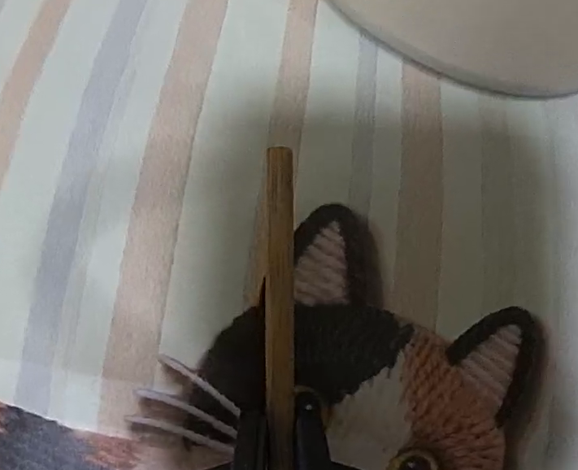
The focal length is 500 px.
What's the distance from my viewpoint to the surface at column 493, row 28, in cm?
Looks like 14.8 cm.
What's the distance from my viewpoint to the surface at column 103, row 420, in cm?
Looks like 14.6 cm.
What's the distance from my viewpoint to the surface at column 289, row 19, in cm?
Looks like 19.4 cm.
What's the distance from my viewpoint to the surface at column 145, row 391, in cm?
Looks like 14.9 cm.
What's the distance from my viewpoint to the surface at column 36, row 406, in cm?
Looks like 14.6 cm.
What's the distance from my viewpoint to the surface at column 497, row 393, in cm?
Looks like 15.6 cm.
